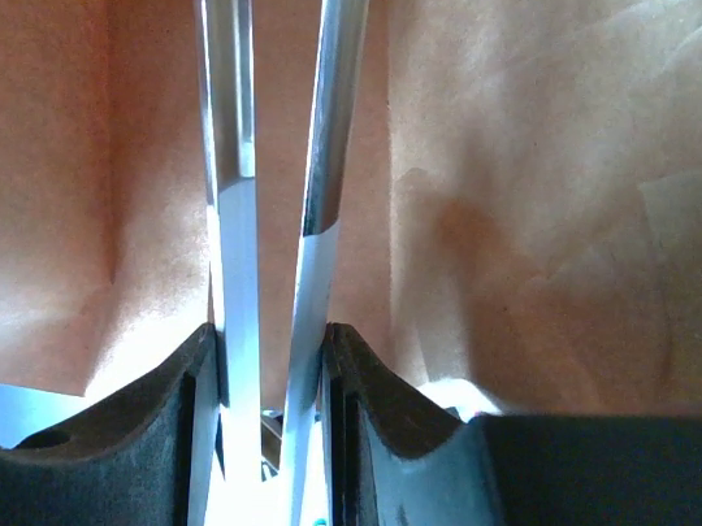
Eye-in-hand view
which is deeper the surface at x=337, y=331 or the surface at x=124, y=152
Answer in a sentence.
The surface at x=124, y=152 sits farther back.
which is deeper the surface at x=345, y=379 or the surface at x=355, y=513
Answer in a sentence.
The surface at x=345, y=379 sits farther back.
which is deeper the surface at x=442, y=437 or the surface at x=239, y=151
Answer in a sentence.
The surface at x=239, y=151 sits farther back.
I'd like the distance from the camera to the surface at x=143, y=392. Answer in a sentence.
Its depth is about 9.1cm.
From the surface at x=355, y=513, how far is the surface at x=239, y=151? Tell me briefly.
Estimated: 6.7cm.
